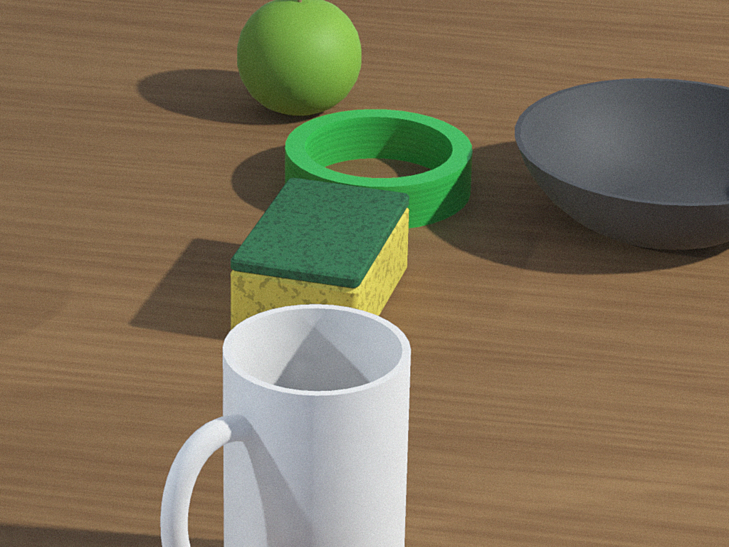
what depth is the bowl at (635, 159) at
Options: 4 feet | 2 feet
4 feet
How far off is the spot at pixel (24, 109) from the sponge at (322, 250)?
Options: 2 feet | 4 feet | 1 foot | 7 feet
1 foot
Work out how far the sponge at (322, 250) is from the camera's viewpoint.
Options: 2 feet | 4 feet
4 feet
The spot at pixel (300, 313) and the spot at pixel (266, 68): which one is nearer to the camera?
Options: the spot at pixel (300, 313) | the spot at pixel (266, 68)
the spot at pixel (300, 313)
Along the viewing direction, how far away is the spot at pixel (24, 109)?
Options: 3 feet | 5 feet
5 feet
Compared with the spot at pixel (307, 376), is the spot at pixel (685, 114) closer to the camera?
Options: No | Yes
No
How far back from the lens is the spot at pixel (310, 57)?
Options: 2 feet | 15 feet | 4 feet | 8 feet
4 feet
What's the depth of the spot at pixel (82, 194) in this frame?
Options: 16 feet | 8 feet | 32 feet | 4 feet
4 feet
